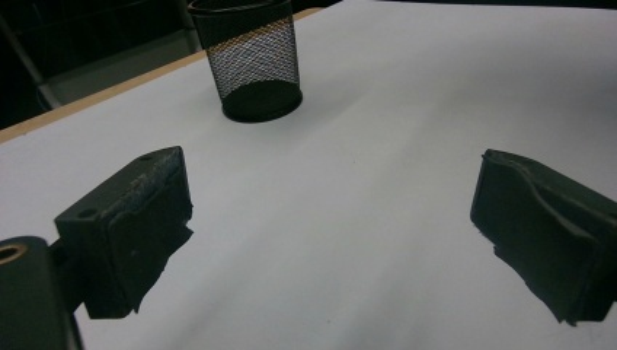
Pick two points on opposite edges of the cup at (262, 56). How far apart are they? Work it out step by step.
Physical size ≈ 7.7 cm
Edges: (210, 63), (296, 53)
Size in the image = √((296 - 210)² + (63 - 53)²) = 87 px
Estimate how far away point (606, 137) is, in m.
0.230
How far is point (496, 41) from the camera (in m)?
0.401
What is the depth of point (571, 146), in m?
0.227
